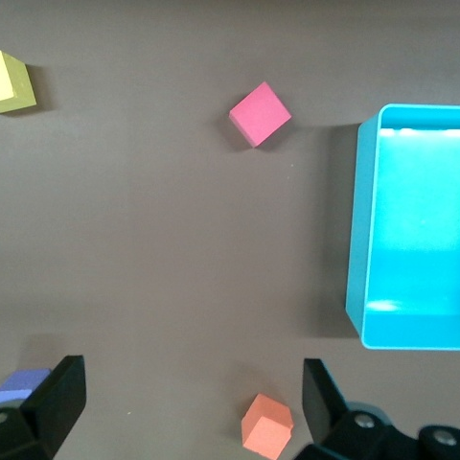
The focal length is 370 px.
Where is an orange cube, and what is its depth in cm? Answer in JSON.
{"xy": [267, 424], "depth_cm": 57.3}
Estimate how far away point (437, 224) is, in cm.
57.5
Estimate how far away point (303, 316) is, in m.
0.605
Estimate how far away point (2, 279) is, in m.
0.598
